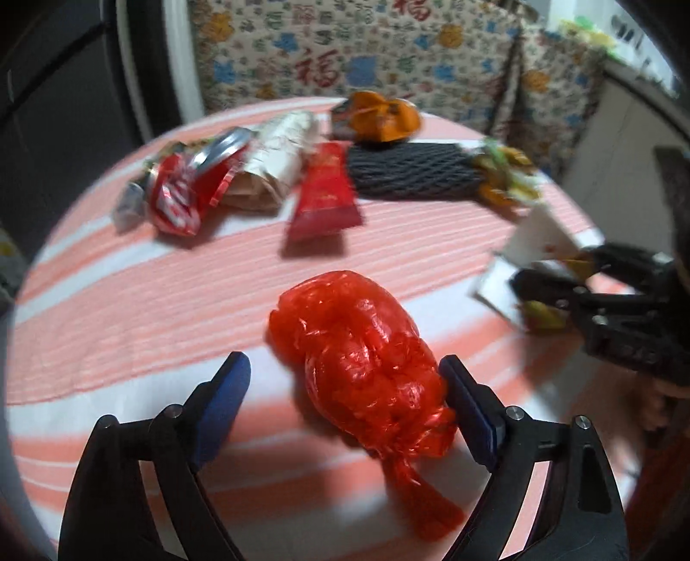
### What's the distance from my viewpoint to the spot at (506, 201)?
188 mm.

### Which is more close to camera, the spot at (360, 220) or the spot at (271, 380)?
The spot at (271, 380).

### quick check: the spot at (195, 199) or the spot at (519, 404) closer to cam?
The spot at (519, 404).

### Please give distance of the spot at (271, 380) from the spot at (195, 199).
117 mm.

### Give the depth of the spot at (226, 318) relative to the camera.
132 mm.

